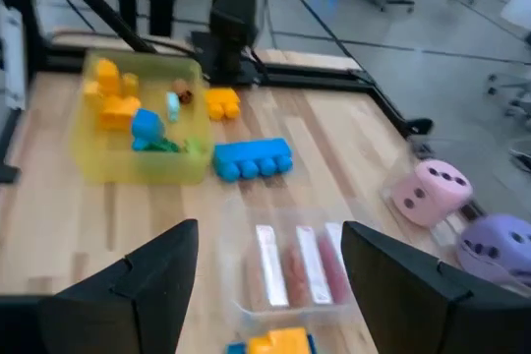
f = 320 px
The gap between the jaw tips and the yellow bin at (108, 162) is about 355 mm.
